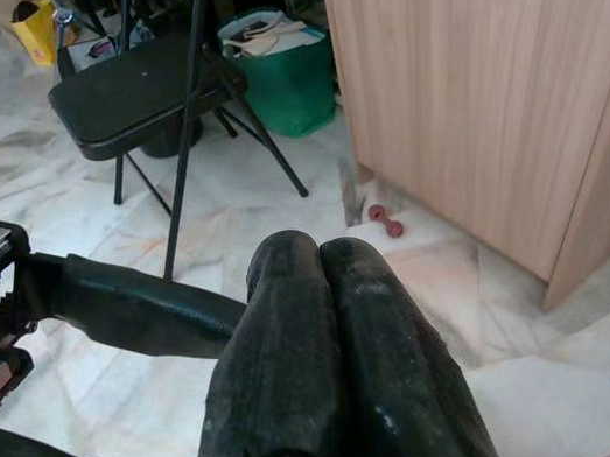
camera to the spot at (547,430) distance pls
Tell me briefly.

I'd say 30.6 inches.

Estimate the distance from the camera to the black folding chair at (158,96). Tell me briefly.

Around 40.2 inches.

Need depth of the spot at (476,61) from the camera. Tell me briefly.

Approximately 27.4 inches.

